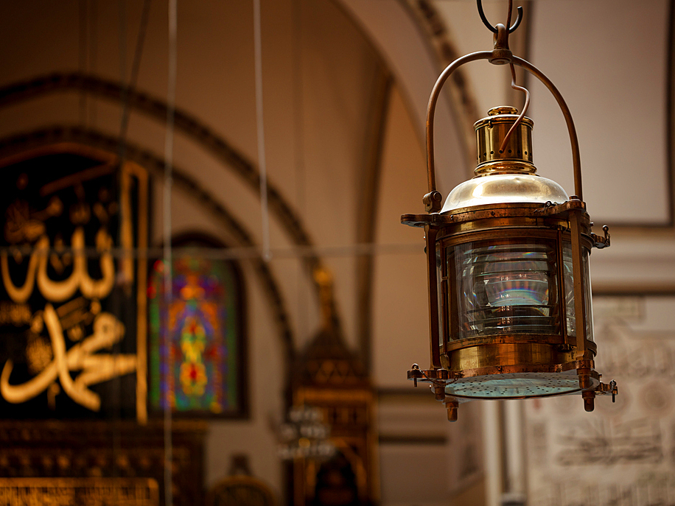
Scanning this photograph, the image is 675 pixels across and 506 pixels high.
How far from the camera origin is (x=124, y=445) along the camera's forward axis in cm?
888

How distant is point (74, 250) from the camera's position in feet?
27.2

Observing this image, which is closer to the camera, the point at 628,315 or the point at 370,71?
the point at 628,315

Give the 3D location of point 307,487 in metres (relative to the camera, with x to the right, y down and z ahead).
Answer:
(-0.27, 2.10, 8.92)

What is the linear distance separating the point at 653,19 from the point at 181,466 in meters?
5.64

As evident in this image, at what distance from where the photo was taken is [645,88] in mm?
5358

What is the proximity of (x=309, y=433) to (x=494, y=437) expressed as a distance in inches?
110

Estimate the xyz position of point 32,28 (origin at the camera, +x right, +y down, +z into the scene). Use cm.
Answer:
(-253, -186, 827)

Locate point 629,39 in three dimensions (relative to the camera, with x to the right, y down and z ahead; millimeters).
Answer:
(1556, -1138, 5278)

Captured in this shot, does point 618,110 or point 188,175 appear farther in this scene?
point 188,175

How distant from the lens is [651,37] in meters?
5.30

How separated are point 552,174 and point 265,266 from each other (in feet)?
15.0

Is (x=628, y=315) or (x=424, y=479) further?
(x=424, y=479)

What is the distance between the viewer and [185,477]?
8799mm

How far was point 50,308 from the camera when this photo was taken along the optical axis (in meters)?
9.08

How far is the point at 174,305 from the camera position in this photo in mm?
9583

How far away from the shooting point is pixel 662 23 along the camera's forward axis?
5.31 meters

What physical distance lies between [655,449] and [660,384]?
1.14 feet

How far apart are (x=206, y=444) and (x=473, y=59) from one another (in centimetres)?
771

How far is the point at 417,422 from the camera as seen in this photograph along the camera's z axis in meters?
8.87

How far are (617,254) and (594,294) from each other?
25cm
